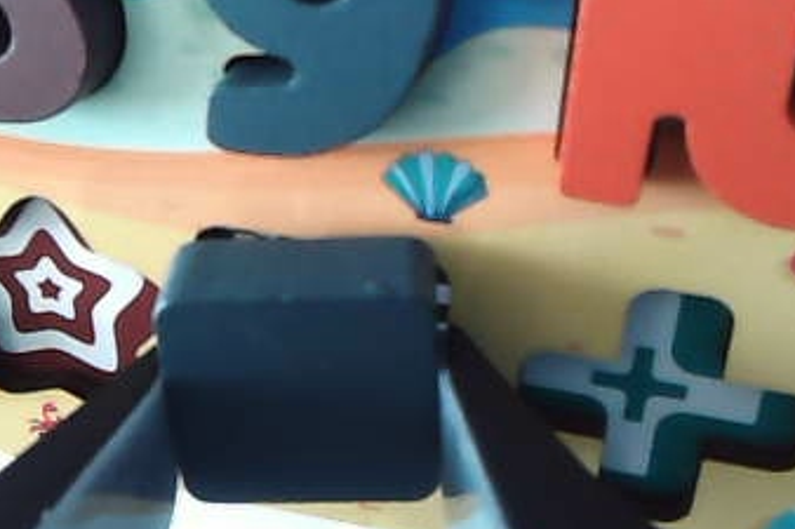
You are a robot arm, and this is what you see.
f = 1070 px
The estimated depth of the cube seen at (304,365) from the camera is 11.3 centimetres.
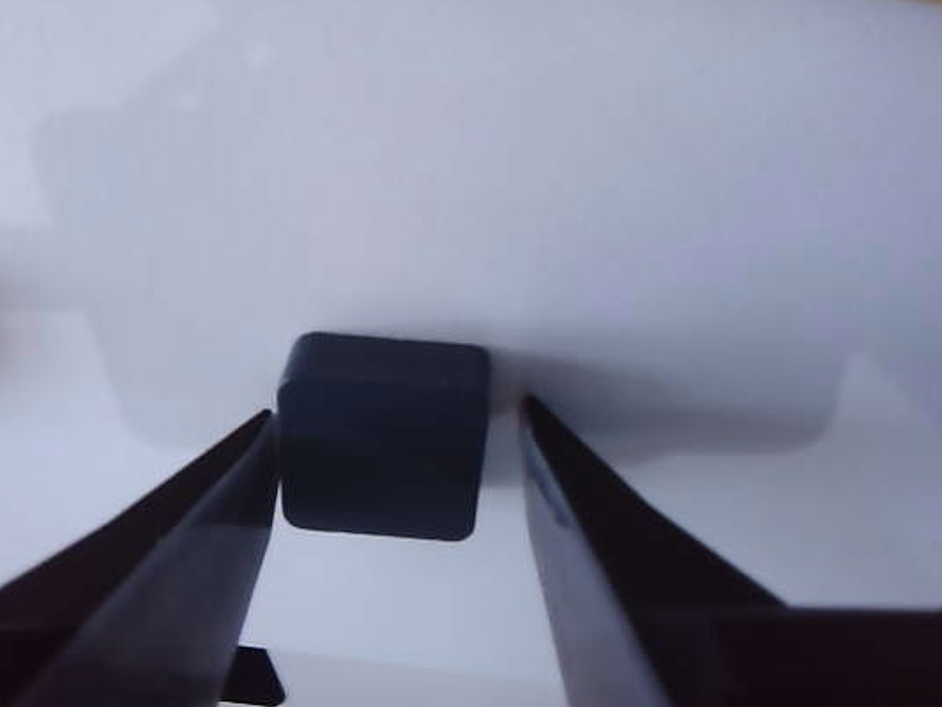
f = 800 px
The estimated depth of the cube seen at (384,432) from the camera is 11.4 centimetres.
